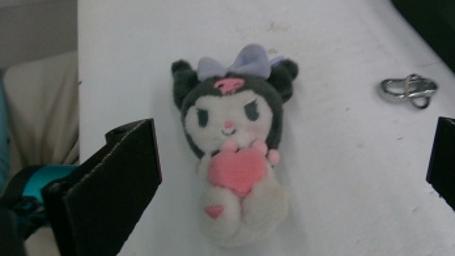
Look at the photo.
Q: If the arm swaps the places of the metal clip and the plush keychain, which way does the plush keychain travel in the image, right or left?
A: Right
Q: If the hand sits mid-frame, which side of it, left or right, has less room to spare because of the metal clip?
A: Right
